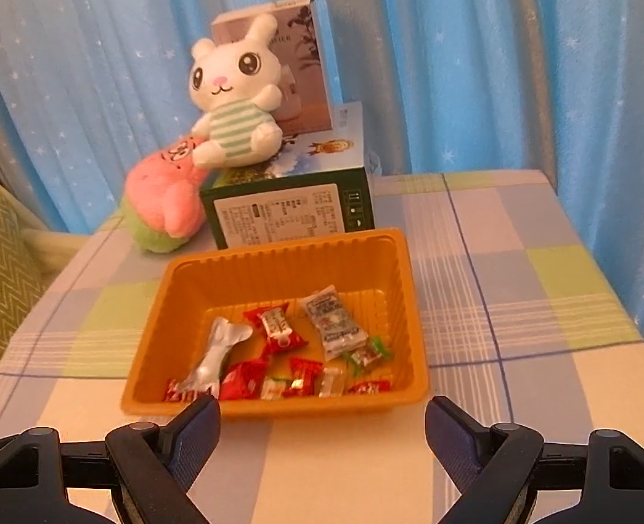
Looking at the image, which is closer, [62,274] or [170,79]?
[62,274]

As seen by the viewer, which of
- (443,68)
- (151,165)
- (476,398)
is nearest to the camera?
(476,398)

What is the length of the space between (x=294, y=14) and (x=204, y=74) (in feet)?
0.46

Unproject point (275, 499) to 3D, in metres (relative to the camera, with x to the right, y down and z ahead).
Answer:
(-0.039, 0.197, 0.346)

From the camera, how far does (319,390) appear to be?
0.42 metres

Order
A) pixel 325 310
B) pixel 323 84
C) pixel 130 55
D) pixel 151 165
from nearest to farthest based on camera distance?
1. pixel 325 310
2. pixel 323 84
3. pixel 151 165
4. pixel 130 55

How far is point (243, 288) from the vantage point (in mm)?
530

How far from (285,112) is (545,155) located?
16.43 inches

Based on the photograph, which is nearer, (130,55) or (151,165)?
(151,165)

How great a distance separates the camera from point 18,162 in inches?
49.10

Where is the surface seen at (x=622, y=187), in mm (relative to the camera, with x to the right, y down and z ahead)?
(552, -147, 711)

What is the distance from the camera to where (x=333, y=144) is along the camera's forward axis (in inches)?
22.73

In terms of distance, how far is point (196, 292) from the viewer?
1.738ft

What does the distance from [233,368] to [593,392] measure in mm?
353

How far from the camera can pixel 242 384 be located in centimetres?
42.1

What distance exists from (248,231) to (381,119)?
1.049 ft

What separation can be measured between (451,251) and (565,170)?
1.157ft

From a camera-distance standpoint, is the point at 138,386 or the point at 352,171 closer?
the point at 138,386

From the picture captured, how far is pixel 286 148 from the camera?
0.59 metres

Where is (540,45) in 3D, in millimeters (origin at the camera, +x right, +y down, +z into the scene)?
(314, -319, 562)

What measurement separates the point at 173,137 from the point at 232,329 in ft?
2.04

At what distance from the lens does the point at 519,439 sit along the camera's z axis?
0.275 feet

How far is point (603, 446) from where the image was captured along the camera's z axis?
0.07 metres
